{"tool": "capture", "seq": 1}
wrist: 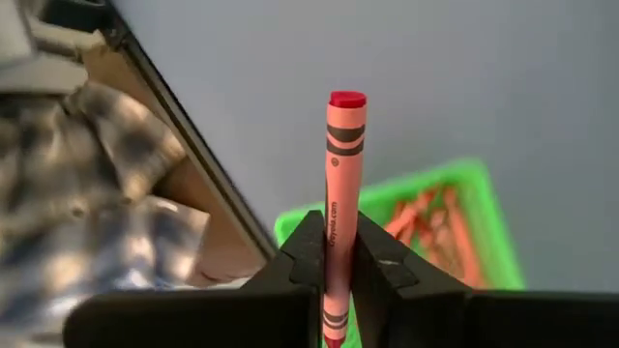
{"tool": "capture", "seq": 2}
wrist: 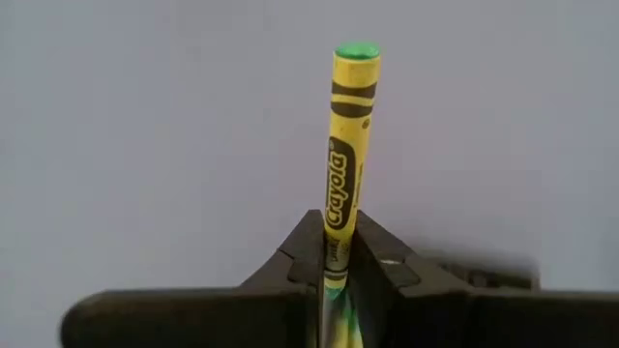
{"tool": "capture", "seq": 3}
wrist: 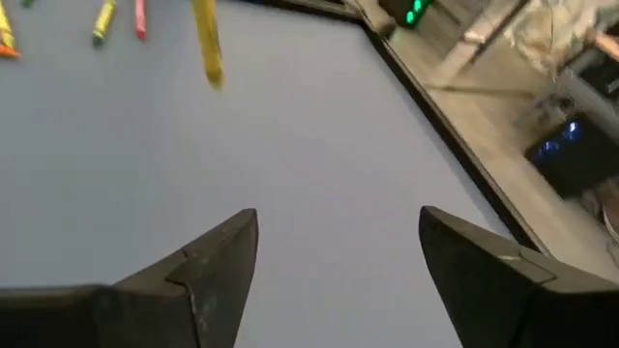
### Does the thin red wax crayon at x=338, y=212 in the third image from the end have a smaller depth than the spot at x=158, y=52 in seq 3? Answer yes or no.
Yes.

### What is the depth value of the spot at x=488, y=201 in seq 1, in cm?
19.0cm.

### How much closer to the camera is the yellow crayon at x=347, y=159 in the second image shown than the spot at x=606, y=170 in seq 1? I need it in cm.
9.6cm.

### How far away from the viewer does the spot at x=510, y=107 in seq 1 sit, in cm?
17.9cm.

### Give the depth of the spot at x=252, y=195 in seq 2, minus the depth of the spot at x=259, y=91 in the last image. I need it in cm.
-14.3cm.

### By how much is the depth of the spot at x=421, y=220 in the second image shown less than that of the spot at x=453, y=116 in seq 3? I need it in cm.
226.9cm.

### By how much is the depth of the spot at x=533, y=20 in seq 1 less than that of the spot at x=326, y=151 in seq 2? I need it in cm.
7.3cm.

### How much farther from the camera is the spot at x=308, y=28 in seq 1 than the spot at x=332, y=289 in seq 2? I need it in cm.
11.9cm.

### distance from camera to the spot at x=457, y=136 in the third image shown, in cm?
46.4cm.

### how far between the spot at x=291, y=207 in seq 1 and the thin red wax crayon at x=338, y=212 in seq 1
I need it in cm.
17.2cm.

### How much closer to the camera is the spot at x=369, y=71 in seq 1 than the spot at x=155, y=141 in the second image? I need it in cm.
4.1cm.

